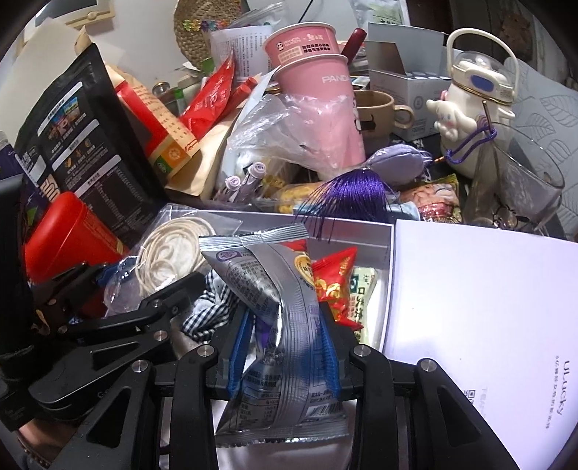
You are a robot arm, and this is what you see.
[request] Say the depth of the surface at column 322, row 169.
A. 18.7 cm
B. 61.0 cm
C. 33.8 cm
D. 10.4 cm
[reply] A
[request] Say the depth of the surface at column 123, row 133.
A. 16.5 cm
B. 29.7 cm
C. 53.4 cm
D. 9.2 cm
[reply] A
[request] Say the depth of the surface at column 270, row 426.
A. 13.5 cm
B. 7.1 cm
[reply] B
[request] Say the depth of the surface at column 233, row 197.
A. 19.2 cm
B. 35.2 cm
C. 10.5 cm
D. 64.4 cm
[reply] A
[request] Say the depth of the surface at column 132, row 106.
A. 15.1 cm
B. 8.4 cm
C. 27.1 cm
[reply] A
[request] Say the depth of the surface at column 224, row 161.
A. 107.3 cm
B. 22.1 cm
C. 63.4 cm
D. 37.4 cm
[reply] B
